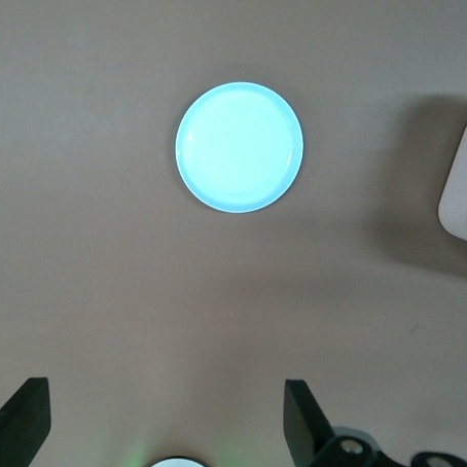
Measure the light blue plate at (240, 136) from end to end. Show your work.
Real size ~ 18.5 cm
Edge pixels: (239, 82), (239, 212)
Apparent size = 212 - 82 = 130 px
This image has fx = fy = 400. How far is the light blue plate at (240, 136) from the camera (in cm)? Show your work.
Depth = focal length * real size / apparent size = 400 * 18.5 / 130 = 56.9 cm
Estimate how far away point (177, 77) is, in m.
0.58
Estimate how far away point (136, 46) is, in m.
0.57
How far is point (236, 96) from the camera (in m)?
0.57
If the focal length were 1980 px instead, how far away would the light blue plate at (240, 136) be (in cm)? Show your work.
Depth = focal length * real size / apparent size = 1980 * 18.5 / 130 = 281.8 cm
